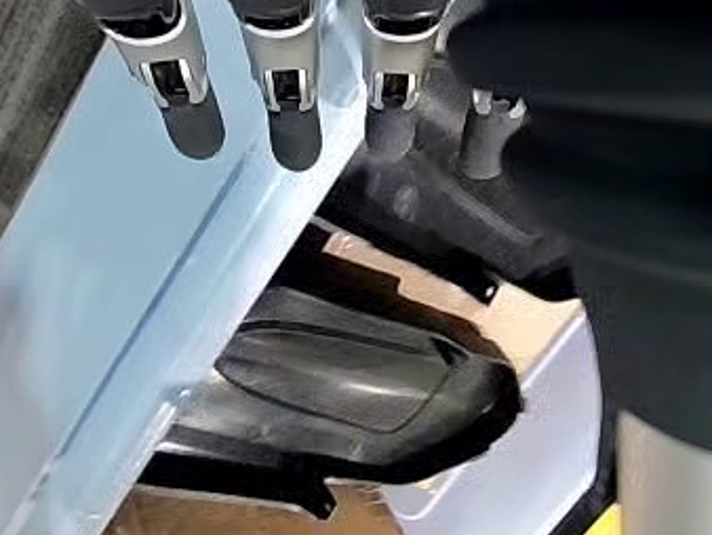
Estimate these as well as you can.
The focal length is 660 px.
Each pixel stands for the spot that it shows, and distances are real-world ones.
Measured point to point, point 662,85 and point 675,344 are 0.023 m apart.
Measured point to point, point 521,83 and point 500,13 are 0.007 m apart.
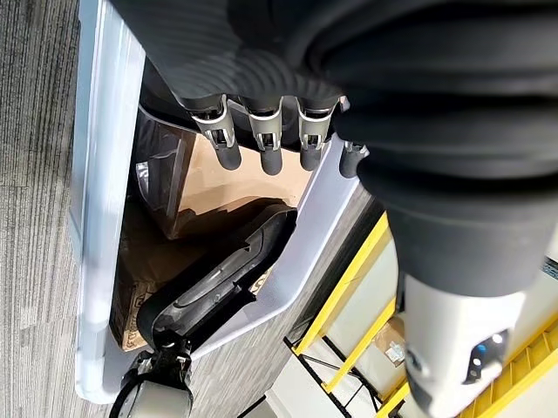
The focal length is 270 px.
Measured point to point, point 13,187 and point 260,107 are 0.636 m apart.
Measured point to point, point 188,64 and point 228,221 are 0.327 m apart.
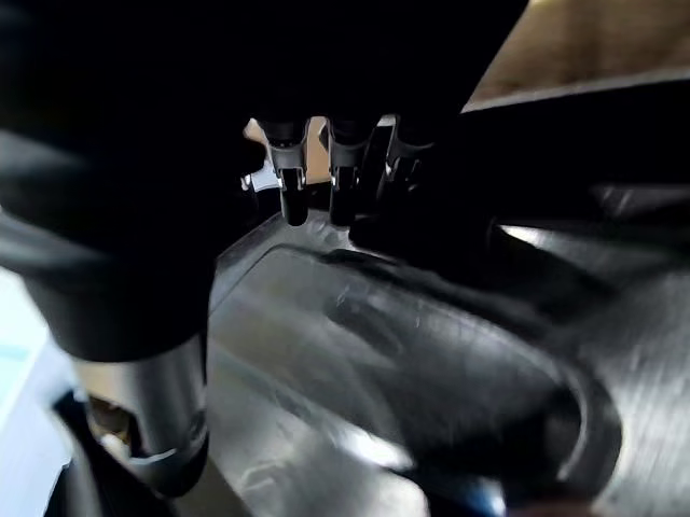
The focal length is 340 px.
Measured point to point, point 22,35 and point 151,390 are 0.061 m apart.
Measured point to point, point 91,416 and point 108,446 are 0.010 m apart.
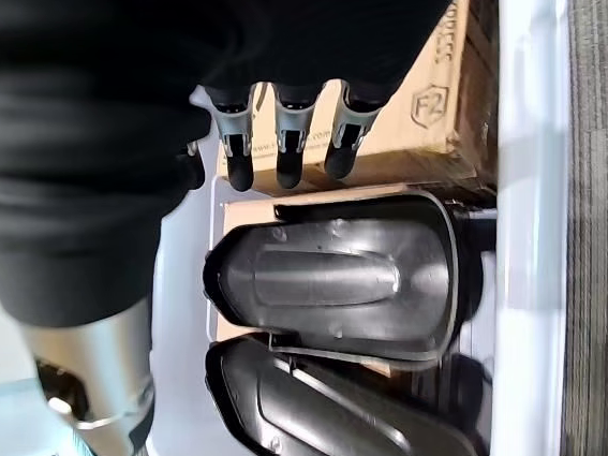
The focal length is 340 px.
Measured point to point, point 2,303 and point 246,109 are 0.108 m apart.
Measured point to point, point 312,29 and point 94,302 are 0.068 m apart.
